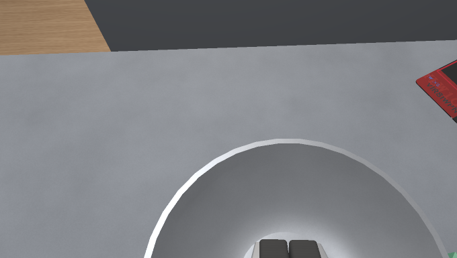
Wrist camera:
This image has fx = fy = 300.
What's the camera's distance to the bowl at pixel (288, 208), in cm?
18.1 centimetres
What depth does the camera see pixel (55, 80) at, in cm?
24.7 centimetres
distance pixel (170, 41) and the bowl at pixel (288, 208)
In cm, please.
58.3 centimetres
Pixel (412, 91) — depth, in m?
0.231 metres
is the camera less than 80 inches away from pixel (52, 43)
yes
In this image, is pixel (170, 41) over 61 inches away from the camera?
no
